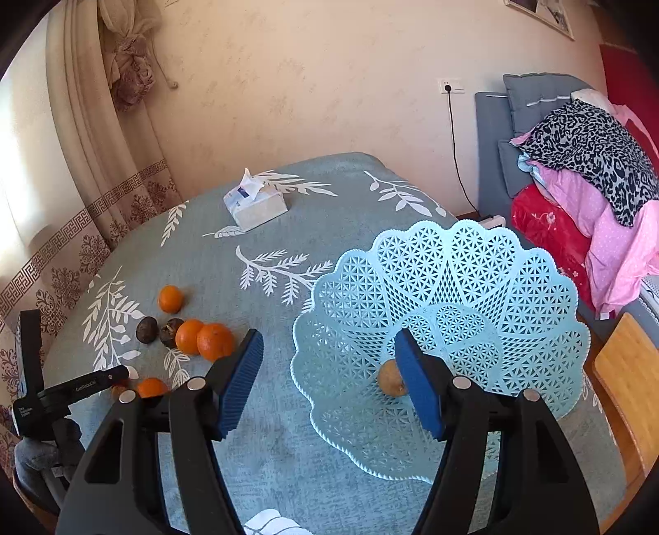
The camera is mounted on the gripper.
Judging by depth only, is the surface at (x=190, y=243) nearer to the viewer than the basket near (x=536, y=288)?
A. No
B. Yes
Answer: A
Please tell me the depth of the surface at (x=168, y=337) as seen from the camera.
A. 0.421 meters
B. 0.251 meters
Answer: B
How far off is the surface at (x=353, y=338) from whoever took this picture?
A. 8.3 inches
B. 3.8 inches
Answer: A
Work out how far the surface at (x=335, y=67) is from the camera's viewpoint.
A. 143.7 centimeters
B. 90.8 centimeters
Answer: B
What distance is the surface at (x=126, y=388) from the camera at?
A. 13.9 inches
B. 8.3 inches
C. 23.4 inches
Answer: B
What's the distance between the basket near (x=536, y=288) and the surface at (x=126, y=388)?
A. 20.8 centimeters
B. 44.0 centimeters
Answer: B
